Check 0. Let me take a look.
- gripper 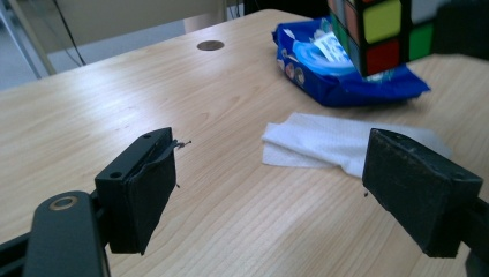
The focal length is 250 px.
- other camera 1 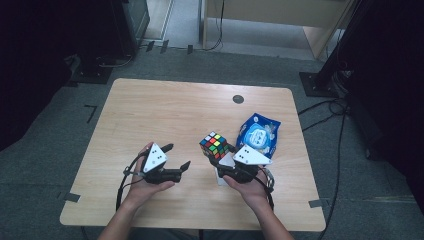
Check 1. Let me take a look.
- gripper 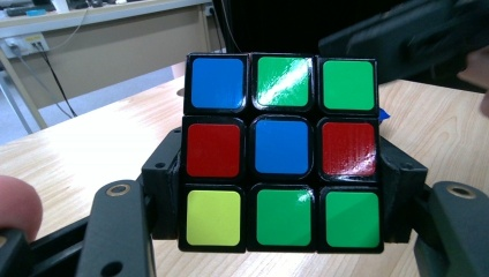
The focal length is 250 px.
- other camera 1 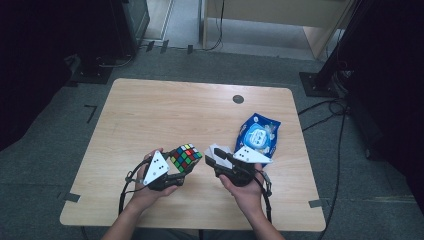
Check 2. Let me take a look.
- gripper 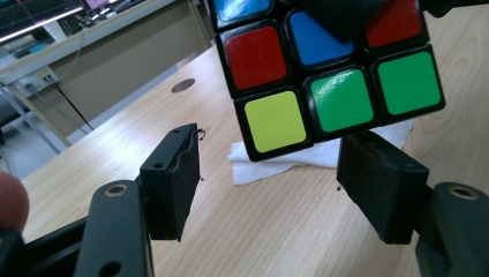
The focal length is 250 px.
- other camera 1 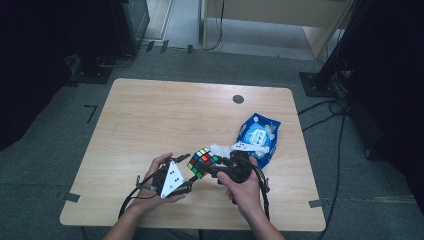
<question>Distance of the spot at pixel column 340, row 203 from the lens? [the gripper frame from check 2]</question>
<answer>Close to 18.4cm.</answer>
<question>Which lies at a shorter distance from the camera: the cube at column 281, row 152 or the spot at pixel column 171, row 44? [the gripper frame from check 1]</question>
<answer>Looks like the cube at column 281, row 152.</answer>
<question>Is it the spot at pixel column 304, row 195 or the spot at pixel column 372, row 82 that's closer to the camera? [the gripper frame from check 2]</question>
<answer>It looks like the spot at pixel column 372, row 82 is nearer.</answer>
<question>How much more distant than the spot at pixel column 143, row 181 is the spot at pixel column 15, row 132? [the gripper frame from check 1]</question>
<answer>Close to 143.0cm.</answer>
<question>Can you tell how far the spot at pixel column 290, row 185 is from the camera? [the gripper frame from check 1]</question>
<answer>7.5cm, roughly.</answer>
